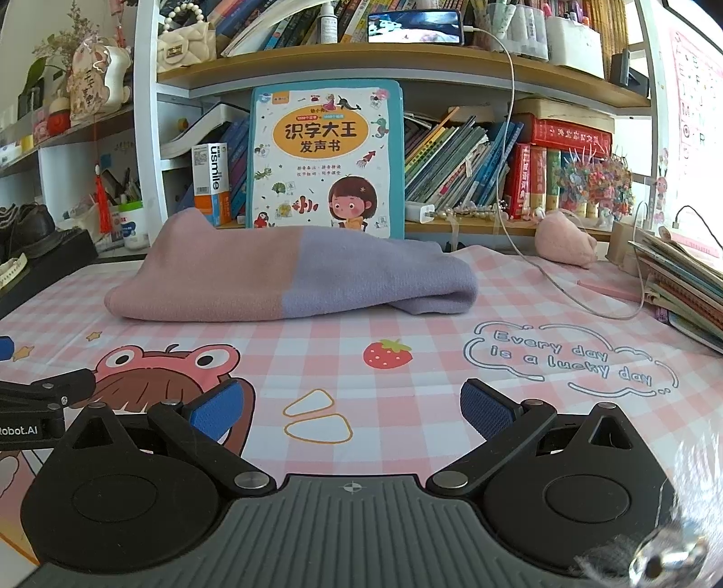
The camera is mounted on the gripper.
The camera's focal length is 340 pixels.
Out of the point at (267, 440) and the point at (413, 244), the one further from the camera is the point at (413, 244).
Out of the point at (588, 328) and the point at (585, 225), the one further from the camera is the point at (585, 225).
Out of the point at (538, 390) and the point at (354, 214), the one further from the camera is the point at (354, 214).
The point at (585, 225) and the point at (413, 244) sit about 386 millimeters from each other.
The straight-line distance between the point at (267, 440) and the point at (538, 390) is 184 millimeters.
